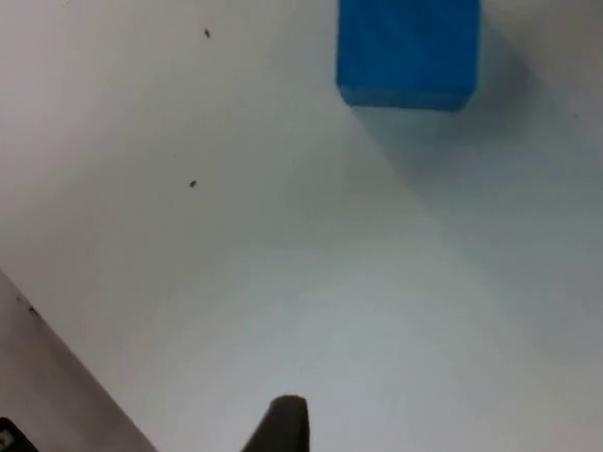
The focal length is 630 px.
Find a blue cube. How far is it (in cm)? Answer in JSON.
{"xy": [408, 52], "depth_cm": 21.5}
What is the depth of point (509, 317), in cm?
27.2
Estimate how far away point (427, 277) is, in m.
0.27
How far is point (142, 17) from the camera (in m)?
0.27
